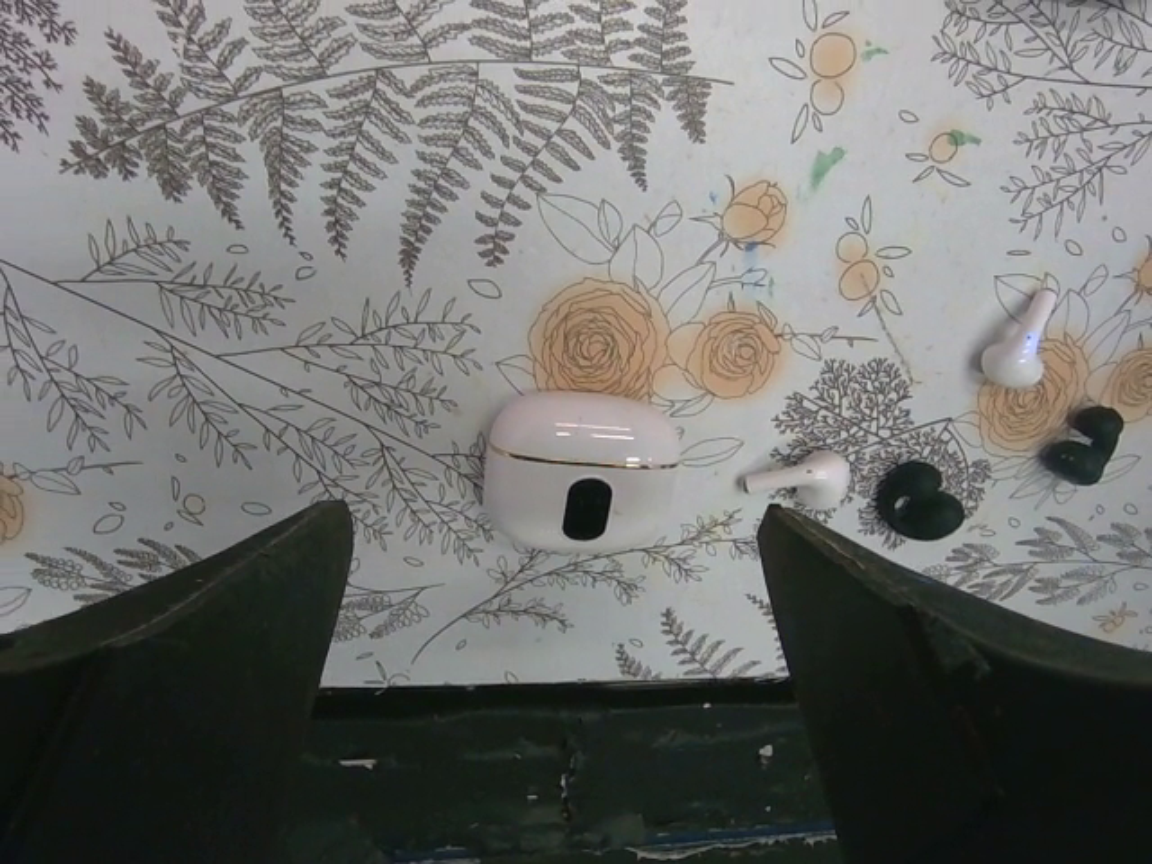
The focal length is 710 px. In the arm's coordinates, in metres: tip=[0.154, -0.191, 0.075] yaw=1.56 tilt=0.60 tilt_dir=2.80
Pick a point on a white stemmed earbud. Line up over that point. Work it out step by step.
White stemmed earbud: at (1010, 360)
Where the gripper would land: (525, 463)
Gap right in the picture ≈ 0.150 m
Gap up in the picture ≈ 0.020 m
Picture right, in the arm's axes = (cos(yaw), sin(yaw)) = (cos(1.56), sin(1.56)) = (0.011, 1.000)
Picture up, in the arm's axes = (-sin(yaw), cos(yaw)) = (-1.000, 0.011)
Move = gap right × picture right + gap up × picture up = 0.150 × (0.011, 1.000) + 0.020 × (-1.000, 0.011) = (-0.018, 0.150) m
New position = tip + move = (0.154, -0.191) + (-0.018, 0.150) = (0.136, -0.041) m
Distance to move = √((-0.018)² + 0.150²) = 0.151 m
Already lined up (within 0.02 m)? 0.151 ≥ 0.02, so no
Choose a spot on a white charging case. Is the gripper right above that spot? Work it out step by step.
White charging case: at (582, 463)
Where the gripper would land: (525, 463)
Gap right in the picture ≈ 0.015 m
Gap up in the picture ≈ -0.001 m
Picture right, in the arm's axes = (cos(yaw), sin(yaw)) = (cos(1.56), sin(1.56)) = (0.011, 1.000)
Picture up, in the arm's axes = (-sin(yaw), cos(yaw)) = (-1.000, 0.011)
Move = gap right × picture right + gap up × picture up = 0.015 × (0.011, 1.000) + (-0.001) × (-1.000, 0.011) = (0.001, 0.015) m
New position = tip + move = (0.154, -0.191) + (0.001, 0.015) = (0.155, -0.176) m
Distance to move = √(0.001² + 0.015²) = 0.015 m
Lined up (within 0.02 m)? 0.015 < 0.02, so yes
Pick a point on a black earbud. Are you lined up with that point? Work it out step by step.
Black earbud: at (913, 504)
Where the gripper would land: (525, 463)
Gap right in the picture ≈ 0.129 m
Gap up in the picture ≈ -0.029 m
Picture right, in the arm's axes = (cos(yaw), sin(yaw)) = (cos(1.56), sin(1.56)) = (0.011, 1.000)
Picture up, in the arm's axes = (-sin(yaw), cos(yaw)) = (-1.000, 0.011)
Move = gap right × picture right + gap up × picture up = 0.129 × (0.011, 1.000) + (-0.029) × (-1.000, 0.011) = (0.030, 0.129) m
New position = tip + move = (0.154, -0.191) + (0.030, 0.129) = (0.184, -0.062) m
Distance to move = √(0.030² + 0.129²) = 0.132 m
Lined up (within 0.02 m)? 0.132 ≥ 0.02, so no
